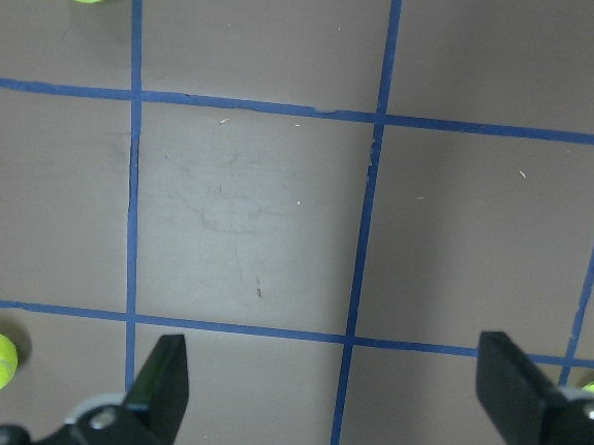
[request] Find out if the spot at (103,189) is farther than 20 centimetres from the camera
Reply YES or NO.
[reply] YES
[request] What's farther from the viewpoint: the spot at (53,360) or the spot at (491,84)?
[reply] The spot at (53,360) lies farther out.
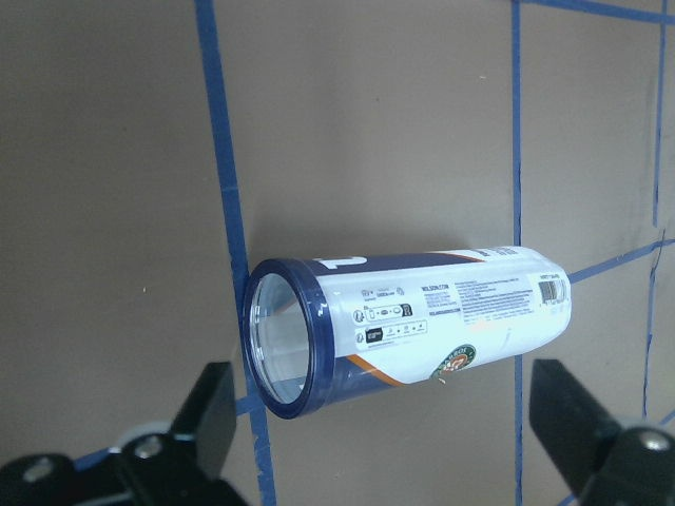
[request] Find out if the spot at (275,196) is farther than 22 centimetres from the camera
Reply YES or NO.
[reply] YES
[request] What's farther from the viewpoint: the spot at (127,266) or the spot at (341,92)?
[reply] The spot at (341,92) lies farther out.
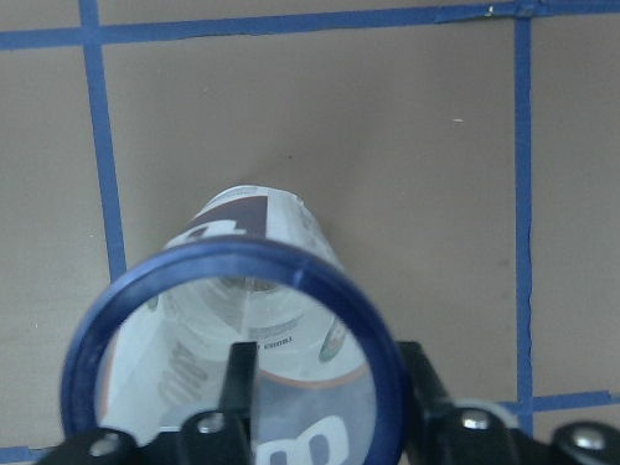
[request] Find out if the spot at (129,101) is farther than 80 centimetres from the camera
Reply YES or NO.
[reply] NO
[request] What's farther from the viewpoint: the spot at (567,449) or the spot at (164,310)?
[reply] The spot at (164,310) lies farther out.
